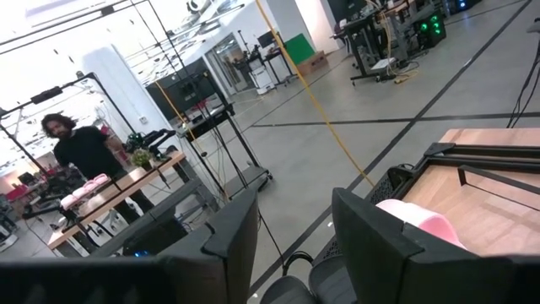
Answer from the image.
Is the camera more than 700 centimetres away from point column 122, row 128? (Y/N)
N
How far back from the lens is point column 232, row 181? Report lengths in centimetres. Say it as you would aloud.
three hundred twenty-three centimetres
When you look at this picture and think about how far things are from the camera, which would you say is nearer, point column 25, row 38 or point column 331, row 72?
point column 25, row 38
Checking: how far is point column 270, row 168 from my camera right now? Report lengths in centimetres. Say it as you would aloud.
three hundred thirty-five centimetres
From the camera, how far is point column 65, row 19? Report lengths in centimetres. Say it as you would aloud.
two hundred ninety-one centimetres
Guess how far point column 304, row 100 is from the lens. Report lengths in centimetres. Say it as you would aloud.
five hundred fourteen centimetres
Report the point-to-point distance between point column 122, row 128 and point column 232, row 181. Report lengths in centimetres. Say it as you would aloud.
one hundred thirty-four centimetres
